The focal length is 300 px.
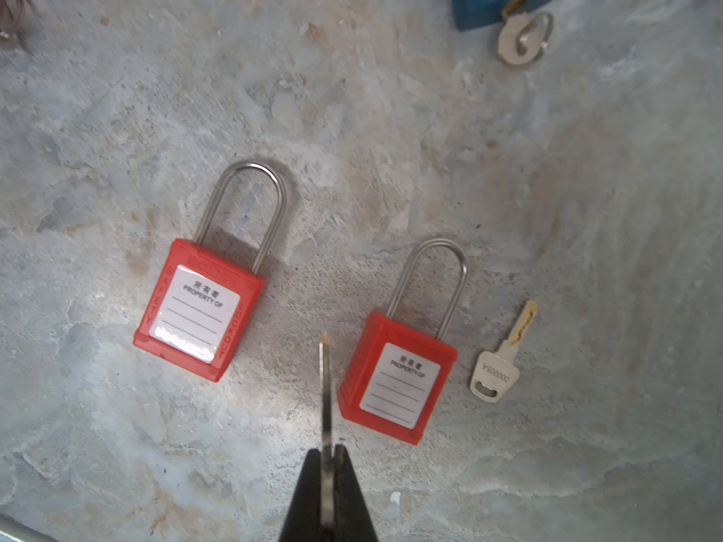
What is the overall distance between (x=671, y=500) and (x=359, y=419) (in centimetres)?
19.9

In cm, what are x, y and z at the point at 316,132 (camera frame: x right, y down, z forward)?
(-2.2, -5.8, 14.1)

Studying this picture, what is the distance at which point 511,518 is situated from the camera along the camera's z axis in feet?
0.576

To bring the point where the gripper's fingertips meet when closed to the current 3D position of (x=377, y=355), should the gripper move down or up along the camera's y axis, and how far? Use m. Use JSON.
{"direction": "up", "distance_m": 0.022}

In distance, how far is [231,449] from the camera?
14.1cm

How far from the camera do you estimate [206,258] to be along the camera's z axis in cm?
11.5

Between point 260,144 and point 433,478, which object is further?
point 433,478

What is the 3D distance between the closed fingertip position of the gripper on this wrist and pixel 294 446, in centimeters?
6.7

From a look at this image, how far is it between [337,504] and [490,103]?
0.539ft

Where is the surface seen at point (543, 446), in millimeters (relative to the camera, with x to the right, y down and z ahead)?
(98, 90, 176)

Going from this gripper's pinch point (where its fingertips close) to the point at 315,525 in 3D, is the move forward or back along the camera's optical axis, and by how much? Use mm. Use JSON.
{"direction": "back", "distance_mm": 30}

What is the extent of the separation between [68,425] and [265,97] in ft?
0.562

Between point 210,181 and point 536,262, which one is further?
point 536,262

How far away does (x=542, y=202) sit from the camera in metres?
0.166

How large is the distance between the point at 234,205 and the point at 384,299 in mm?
83

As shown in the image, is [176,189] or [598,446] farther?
[598,446]

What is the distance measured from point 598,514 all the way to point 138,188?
29.2 cm

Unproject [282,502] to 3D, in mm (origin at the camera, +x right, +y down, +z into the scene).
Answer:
(-41, 113, 148)

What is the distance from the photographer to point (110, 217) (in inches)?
4.87

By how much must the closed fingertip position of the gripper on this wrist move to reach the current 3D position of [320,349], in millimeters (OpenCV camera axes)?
(-6, -20, 57)

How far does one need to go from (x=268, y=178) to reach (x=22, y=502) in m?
0.192

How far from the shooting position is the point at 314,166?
14.1 cm

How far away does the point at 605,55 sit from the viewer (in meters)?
0.166

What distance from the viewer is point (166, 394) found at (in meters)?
0.133

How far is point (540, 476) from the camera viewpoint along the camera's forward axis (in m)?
0.177
